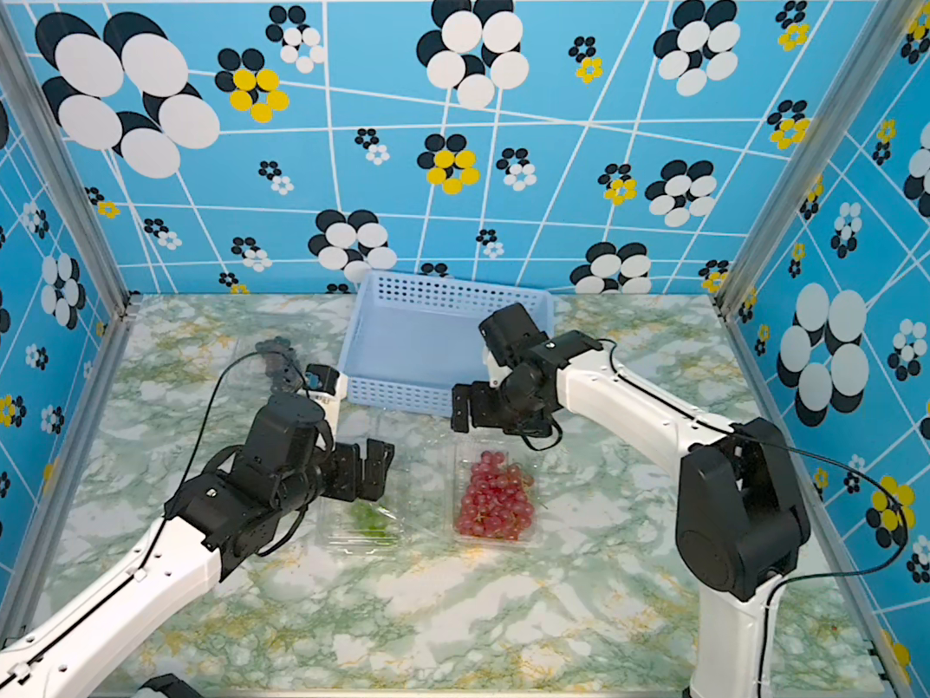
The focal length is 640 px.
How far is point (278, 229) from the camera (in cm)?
114.7
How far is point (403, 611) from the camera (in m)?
0.865
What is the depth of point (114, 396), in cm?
109.4
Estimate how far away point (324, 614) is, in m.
0.859
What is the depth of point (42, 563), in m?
0.933
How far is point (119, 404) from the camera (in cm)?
108.1
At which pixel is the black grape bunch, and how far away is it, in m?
(278, 360), 1.094 m
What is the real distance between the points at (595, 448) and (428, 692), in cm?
44.9
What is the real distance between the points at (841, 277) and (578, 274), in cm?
41.5
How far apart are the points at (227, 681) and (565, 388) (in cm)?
55.8
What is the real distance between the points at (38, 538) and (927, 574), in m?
1.240
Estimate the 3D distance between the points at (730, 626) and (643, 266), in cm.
77.5
